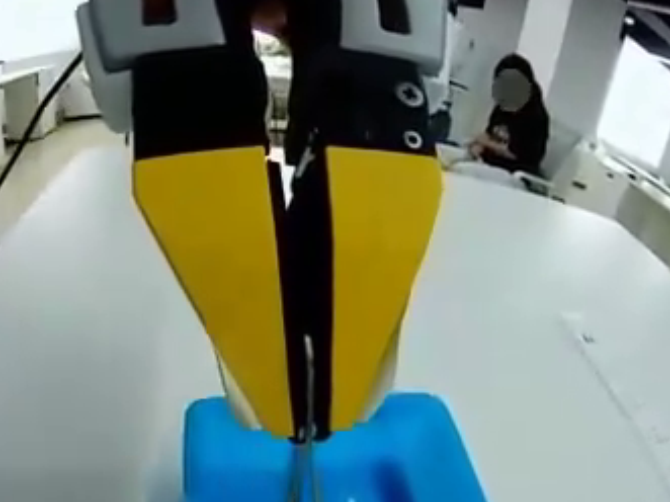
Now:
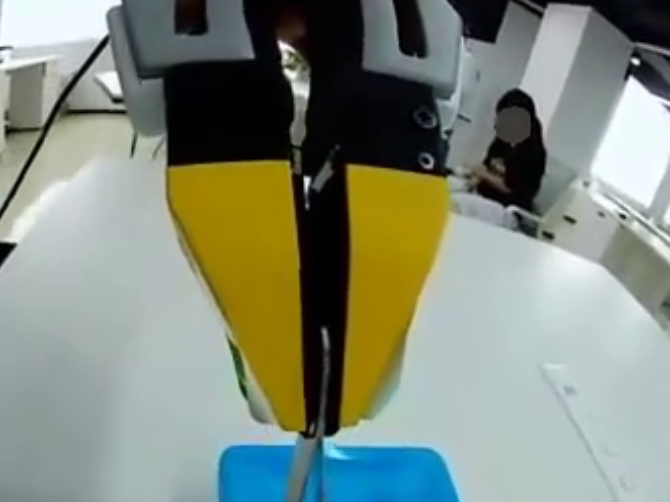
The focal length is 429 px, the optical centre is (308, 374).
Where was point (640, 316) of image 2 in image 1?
[661, 272]
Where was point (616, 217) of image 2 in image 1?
[625, 178]
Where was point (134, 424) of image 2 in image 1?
[113, 394]
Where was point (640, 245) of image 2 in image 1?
[653, 204]
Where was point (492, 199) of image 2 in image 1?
[498, 166]
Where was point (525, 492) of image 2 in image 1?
[547, 446]
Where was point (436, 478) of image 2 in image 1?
[438, 427]
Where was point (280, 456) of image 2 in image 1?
hidden
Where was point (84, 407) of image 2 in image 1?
[62, 382]
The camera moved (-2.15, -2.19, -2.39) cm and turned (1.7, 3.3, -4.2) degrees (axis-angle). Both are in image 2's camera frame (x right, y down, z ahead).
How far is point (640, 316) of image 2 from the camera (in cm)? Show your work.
Match in image 1: (661, 272)
Lens distortion: too large to triangulate
Depth ≈ 72.7 cm
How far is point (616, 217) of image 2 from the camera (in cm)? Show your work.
Match in image 1: (625, 178)
Lens distortion: too large to triangulate
Depth ≈ 224.9 cm
